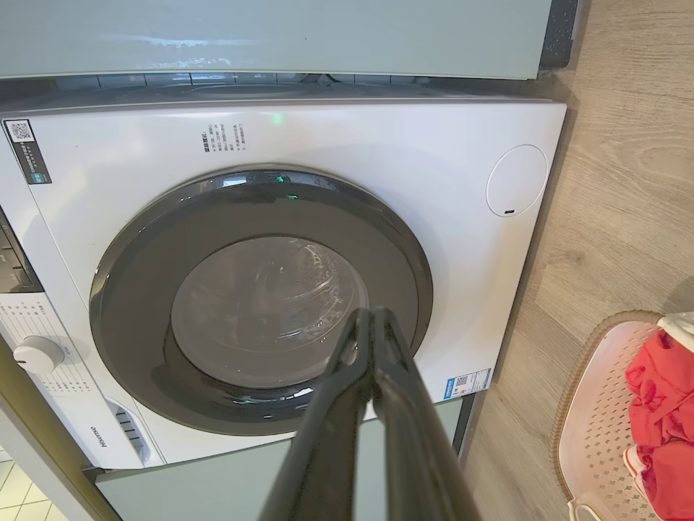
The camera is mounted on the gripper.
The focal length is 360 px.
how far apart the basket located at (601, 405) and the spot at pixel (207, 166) Looks like 58.0 cm.
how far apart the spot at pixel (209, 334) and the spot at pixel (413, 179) Looks like 40.5 cm.
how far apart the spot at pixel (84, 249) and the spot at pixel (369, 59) Looks like 43.9 cm.
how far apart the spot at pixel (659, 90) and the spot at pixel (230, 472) Looks like 97.1 cm.
